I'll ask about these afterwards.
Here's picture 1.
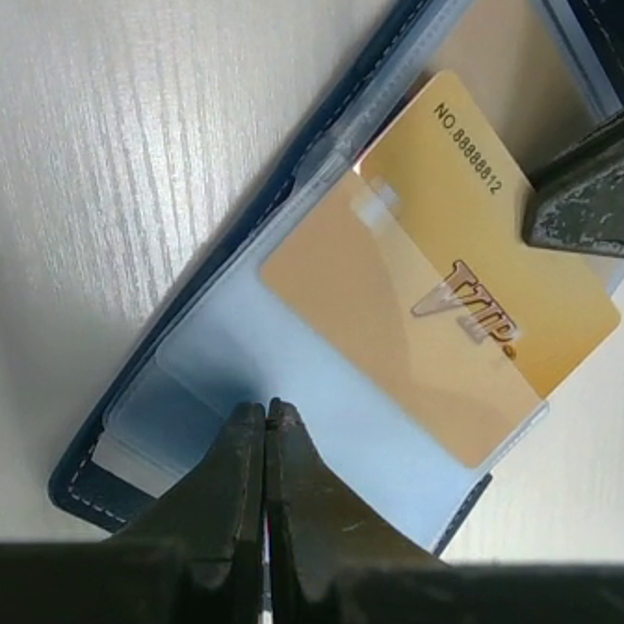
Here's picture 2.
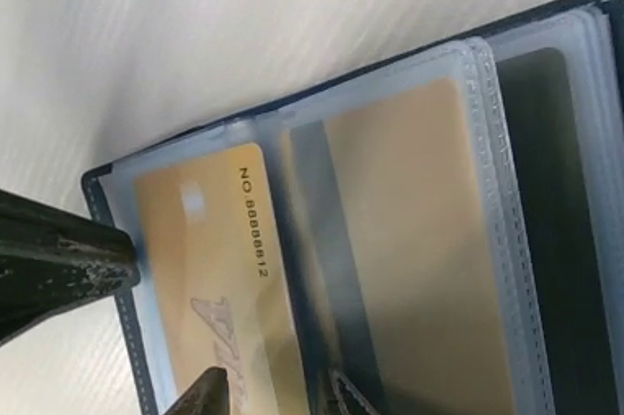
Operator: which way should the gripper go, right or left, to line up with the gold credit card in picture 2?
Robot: Left.
